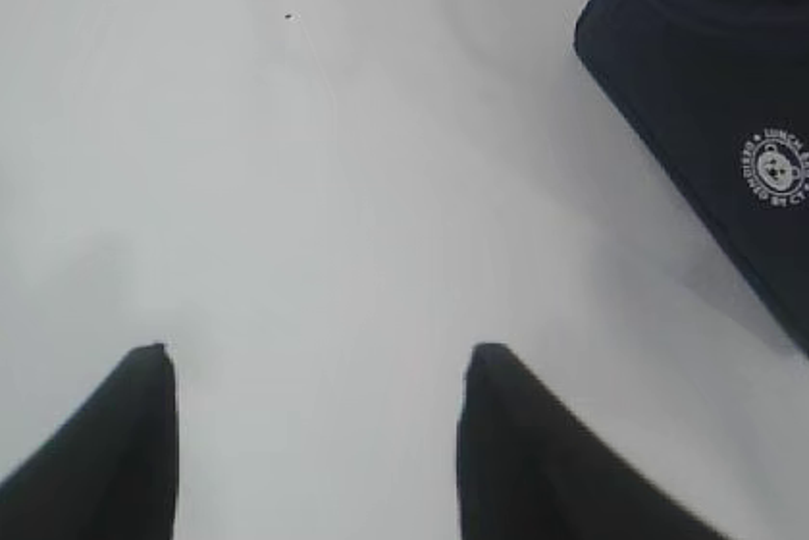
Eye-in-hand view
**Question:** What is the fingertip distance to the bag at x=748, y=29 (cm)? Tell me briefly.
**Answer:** Distance from the claw tips to the bag at x=748, y=29 is estimated at 29.0 centimeters.

